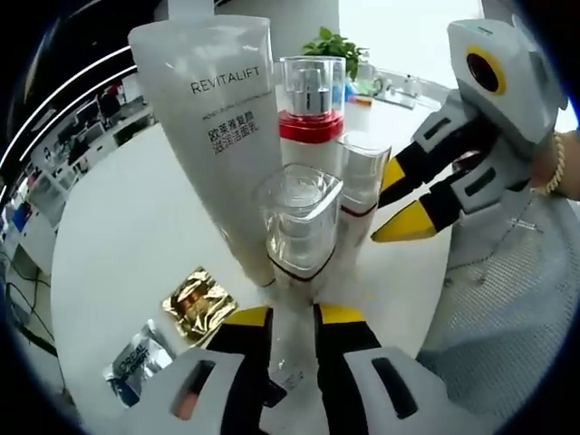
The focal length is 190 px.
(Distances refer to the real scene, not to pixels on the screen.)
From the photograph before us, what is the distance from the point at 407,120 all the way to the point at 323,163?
60.9cm

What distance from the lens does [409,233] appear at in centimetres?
10.3

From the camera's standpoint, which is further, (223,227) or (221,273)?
(221,273)

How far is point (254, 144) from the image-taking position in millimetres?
71

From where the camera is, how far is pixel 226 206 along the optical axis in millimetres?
74

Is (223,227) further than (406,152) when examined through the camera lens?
No

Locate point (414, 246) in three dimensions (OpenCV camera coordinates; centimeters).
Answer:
(13.5, 3.3, 18.3)

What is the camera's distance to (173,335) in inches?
5.03

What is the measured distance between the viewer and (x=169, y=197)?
0.873 feet

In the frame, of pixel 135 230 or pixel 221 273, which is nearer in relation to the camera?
pixel 221 273

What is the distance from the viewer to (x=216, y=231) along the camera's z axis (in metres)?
0.213

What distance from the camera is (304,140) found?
0.316 feet

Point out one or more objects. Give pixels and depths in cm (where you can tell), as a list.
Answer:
- squat clear-capped white bottle [298, 225]
- gold foil sachet [199, 304]: 15.1 cm
- round white bench [127, 236]
- silver sachet [140, 362]
- red band [313, 128]

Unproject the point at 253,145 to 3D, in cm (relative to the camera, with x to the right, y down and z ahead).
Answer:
(-1.6, -2.8, 7.1)

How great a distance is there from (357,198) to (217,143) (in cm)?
7.6

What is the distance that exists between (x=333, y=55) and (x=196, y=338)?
3.611ft

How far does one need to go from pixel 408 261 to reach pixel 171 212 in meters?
0.310

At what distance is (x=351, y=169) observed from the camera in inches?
3.61
